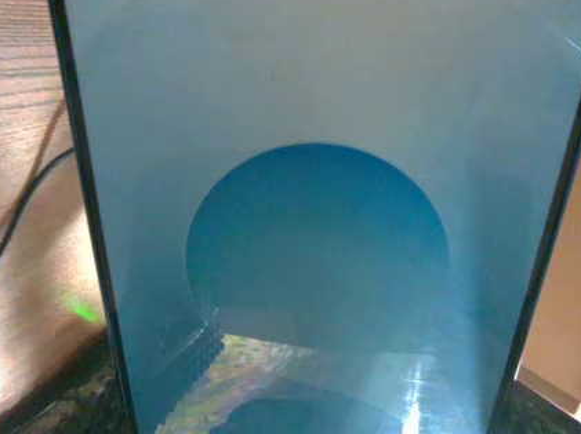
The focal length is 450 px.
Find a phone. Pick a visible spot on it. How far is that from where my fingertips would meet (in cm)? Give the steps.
Where the fingertips would meet: pixel (316, 400), depth ~ 9.5 cm
Phone: pixel (330, 135), depth ~ 7.1 cm
Forward = object depth - fingertip depth = 7.1 - 9.5 = -2.4 cm
Right of the fingertips ~ 0.2 cm
Down from the fingertips ~ -5.0 cm
Total distance = sqrt(forward**2 + right**2 + down**2) = sqrt((-2.4)**2 + 0.2**2 + (-5.0)**2) = 5.5 cm
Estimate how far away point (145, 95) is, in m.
0.07
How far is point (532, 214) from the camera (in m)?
0.07
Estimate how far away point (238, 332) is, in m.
0.08
